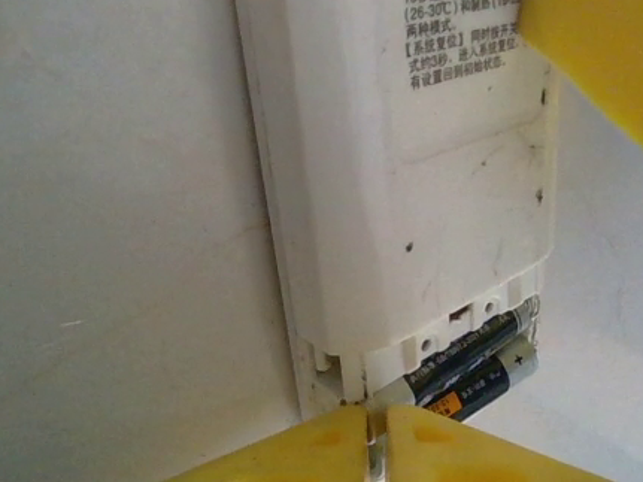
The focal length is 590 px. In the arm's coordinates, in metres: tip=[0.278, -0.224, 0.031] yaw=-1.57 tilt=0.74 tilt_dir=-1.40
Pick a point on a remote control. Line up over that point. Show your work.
Remote control: at (399, 157)
Where the gripper would land: (319, 390)
Offset right in the picture ≈ 0.002 m
Offset up in the picture ≈ 0.046 m
Picture right, in the arm's axes = (cos(yaw), sin(yaw)) = (cos(-1.57), sin(-1.57)) = (0.001, -1.000)
Picture up, in the arm's axes = (-sin(yaw), cos(yaw)) = (1.000, 0.001)
Move = offset right × picture right + offset up × picture up = 0.002 × (0.001, -1.000) + 0.046 × (1.000, 0.001) = (0.046, -0.002) m
Target = tip + move = (0.278, -0.224) + (0.046, -0.002) = (0.324, -0.226) m
Distance to move = √(0.046² + (-0.002)²) = 0.046 m
Lined up already (within 0.02 m)? 0.046 ≥ 0.02, so no
